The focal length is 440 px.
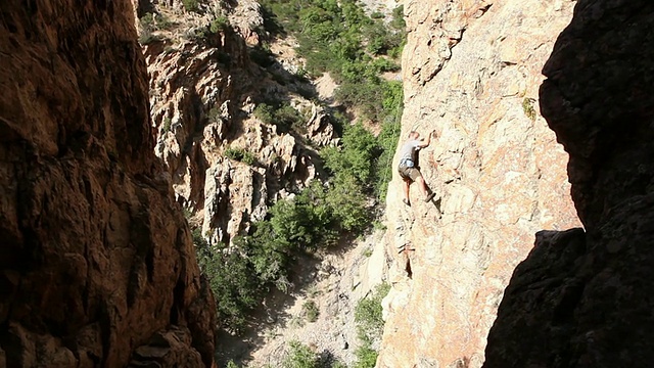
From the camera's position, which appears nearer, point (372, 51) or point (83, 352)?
point (83, 352)

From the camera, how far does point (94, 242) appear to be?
6.30 metres

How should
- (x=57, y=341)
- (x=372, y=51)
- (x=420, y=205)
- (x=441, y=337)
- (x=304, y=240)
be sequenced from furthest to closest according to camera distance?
(x=372, y=51) > (x=304, y=240) > (x=420, y=205) > (x=441, y=337) > (x=57, y=341)

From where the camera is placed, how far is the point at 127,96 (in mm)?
8648

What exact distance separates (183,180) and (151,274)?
80.1ft

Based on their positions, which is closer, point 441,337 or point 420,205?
point 441,337

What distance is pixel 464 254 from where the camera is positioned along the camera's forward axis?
10.9 meters

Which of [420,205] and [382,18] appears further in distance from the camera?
[382,18]

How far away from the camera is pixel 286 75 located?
4247cm

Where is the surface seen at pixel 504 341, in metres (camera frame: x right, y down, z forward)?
(1.75, 1.55, 4.34)

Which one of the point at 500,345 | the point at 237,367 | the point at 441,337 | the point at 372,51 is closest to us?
the point at 500,345

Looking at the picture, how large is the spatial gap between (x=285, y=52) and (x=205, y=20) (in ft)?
39.6

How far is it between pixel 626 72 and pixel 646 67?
0.17 meters

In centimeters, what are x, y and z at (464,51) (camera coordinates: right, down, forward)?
(389, -374, 1247)

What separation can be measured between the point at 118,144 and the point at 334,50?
40320 mm

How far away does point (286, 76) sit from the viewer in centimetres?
4234

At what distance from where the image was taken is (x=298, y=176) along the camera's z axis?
34.1 m

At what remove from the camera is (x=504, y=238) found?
9.69 m

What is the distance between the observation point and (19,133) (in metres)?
5.42

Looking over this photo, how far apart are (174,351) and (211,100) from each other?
27.1 meters

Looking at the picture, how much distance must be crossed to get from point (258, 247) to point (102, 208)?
24102mm

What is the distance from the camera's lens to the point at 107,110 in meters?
8.02

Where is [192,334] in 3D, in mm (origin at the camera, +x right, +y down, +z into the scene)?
(-2662, 2986, 8734)
